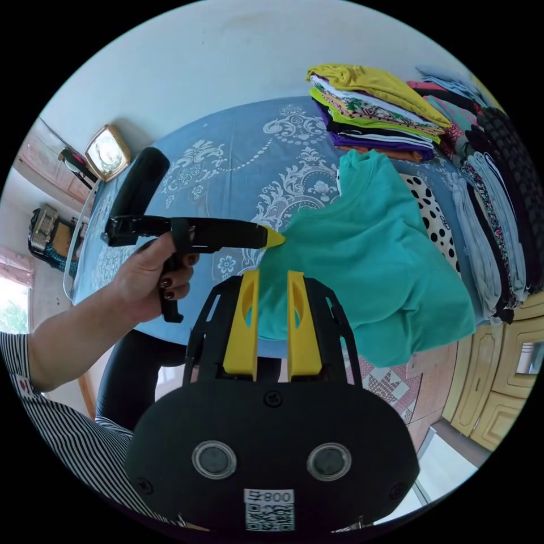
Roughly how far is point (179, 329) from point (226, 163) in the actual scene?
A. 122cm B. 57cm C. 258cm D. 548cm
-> B
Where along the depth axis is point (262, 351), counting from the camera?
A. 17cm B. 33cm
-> B
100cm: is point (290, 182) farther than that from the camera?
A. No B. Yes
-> A
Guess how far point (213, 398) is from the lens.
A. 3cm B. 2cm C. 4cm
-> C
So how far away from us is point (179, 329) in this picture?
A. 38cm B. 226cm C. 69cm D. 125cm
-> A
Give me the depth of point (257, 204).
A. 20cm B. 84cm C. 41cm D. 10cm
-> C
